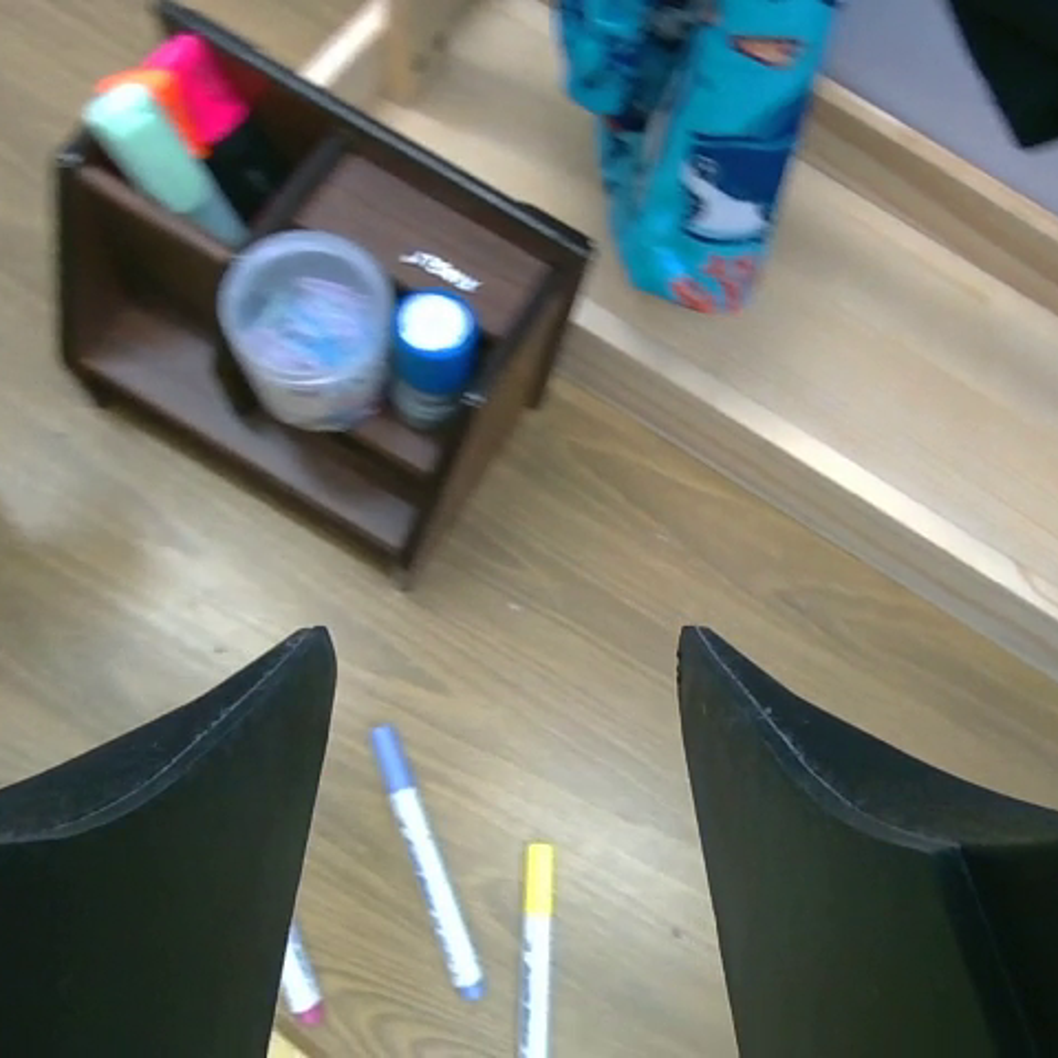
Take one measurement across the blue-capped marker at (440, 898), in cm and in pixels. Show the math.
True size ≈ 12.4 cm
Endpoints: (380, 726), (475, 998)
Size in pixels = √((475 - 380)² + (998 - 726)²) = 288 px
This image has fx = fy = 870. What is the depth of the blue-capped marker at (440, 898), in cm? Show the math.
Depth = focal length × true size / size in pixels = 870 × 12.4 / 288 = 37.5 cm
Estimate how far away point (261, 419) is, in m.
0.392
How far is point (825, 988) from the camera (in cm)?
7.5
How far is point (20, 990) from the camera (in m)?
0.063
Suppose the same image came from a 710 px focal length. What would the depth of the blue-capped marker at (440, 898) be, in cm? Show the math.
Depth = focal length × true size / size in pixels = 710 × 12.4 / 288 = 30.6 cm
